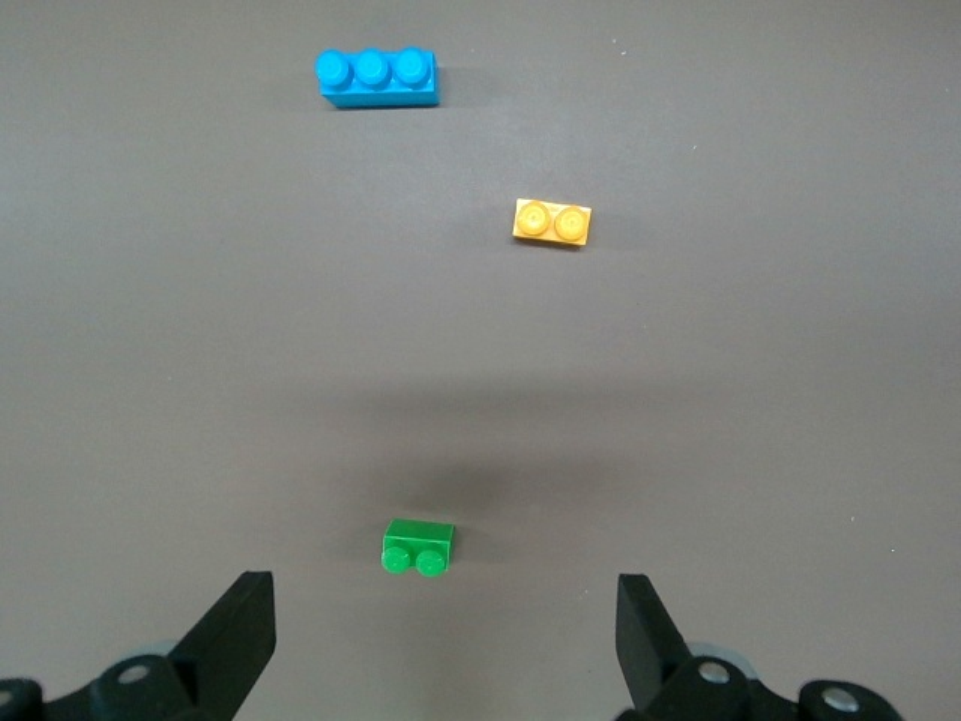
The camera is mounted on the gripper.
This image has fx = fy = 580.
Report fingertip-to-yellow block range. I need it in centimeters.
I estimate 36.4 centimetres.
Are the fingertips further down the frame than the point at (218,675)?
No.
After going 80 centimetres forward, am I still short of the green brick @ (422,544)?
No
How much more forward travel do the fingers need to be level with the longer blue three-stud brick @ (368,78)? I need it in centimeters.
Estimated 32.2 centimetres.
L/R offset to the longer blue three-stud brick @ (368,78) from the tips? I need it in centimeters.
Best guess: 8.3 centimetres left.
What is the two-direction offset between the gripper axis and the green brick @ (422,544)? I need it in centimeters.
Go 4.9 centimetres left and 13.8 centimetres down.
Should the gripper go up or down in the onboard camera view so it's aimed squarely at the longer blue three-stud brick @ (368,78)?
In the picture, up.
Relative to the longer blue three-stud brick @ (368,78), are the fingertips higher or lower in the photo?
In the photo, the fingertips appear lower than the longer blue three-stud brick @ (368,78).
